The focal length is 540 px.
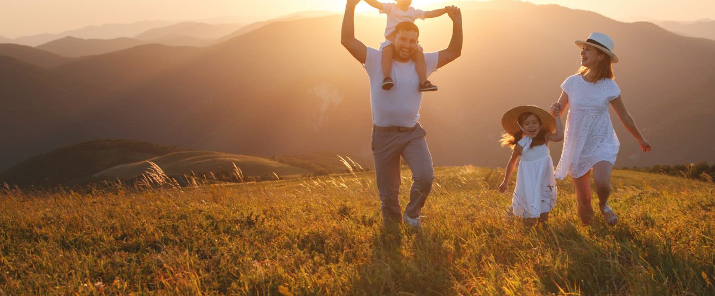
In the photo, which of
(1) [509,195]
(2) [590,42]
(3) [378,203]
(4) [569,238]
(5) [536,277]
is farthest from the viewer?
(1) [509,195]

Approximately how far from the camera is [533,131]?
5622mm

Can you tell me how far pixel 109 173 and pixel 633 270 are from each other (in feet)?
144

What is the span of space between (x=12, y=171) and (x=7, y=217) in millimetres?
65526

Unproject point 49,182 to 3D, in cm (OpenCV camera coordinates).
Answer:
(-3041, 342, 5112)

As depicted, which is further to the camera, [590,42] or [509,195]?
[509,195]

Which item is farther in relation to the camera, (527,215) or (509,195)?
(509,195)

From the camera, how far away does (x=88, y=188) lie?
48.2 ft

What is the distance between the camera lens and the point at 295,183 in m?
18.6

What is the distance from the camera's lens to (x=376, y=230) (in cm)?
541

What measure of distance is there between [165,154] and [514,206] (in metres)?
48.7

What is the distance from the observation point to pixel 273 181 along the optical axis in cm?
2432

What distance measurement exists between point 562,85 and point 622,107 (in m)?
0.85

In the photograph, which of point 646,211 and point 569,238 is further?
point 646,211

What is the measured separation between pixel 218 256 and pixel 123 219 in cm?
222

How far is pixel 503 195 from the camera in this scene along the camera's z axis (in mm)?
8929

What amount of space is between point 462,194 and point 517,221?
12.6ft

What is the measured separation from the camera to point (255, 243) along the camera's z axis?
15.7 ft

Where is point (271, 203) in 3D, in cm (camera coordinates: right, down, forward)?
(-123, 79, 759)

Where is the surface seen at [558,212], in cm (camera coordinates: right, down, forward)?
(231, 74, 642)

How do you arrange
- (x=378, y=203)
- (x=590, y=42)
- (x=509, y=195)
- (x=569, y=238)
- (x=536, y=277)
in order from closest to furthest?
(x=536, y=277) < (x=569, y=238) < (x=590, y=42) < (x=378, y=203) < (x=509, y=195)

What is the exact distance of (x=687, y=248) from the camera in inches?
161

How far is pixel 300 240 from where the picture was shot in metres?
4.92
